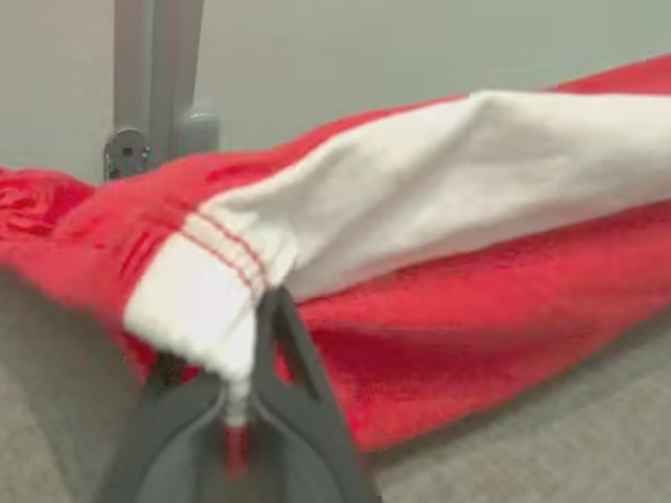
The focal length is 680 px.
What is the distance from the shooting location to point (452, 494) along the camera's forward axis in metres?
0.143

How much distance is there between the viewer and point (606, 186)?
141mm

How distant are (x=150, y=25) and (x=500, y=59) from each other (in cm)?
39.4

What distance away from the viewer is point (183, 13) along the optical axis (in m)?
0.479

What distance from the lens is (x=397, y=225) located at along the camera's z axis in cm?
12.1

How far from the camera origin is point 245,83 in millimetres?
555

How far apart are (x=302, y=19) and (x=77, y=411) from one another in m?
0.468

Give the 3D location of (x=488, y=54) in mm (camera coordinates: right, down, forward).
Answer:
(149, -197, 710)

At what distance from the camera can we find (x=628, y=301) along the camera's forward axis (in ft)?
0.504

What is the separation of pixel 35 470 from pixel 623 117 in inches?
5.21

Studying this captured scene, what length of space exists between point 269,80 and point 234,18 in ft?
0.226

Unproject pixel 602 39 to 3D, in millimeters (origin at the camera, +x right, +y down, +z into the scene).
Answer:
(292, -236, 810)

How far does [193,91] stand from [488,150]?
1.438ft

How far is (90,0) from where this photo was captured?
1.399ft

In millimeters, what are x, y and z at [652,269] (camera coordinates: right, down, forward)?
(66, 4, 155)

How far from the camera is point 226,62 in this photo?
53.0 centimetres

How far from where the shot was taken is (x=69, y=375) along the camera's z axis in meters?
0.148
